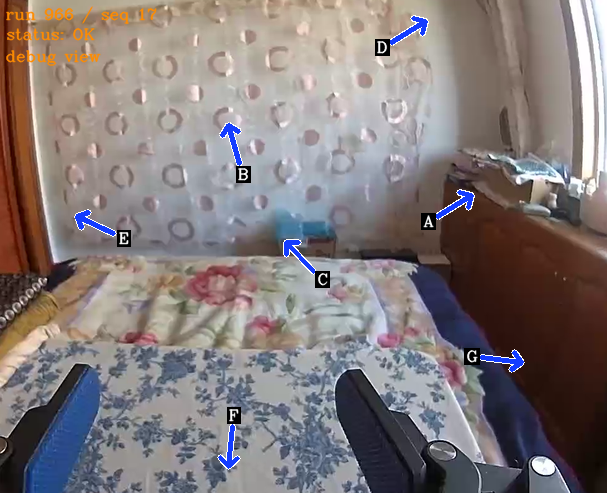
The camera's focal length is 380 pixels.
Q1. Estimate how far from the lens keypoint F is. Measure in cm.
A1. Approximately 31 cm.

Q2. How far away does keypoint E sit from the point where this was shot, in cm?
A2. 207 cm from the camera.

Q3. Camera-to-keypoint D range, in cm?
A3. Around 189 cm.

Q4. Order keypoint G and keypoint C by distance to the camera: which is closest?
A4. It looks like keypoint G is nearer.

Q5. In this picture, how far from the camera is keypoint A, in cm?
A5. It's roughly 189 cm from the lens.

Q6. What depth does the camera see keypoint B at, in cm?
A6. The depth is 200 cm.

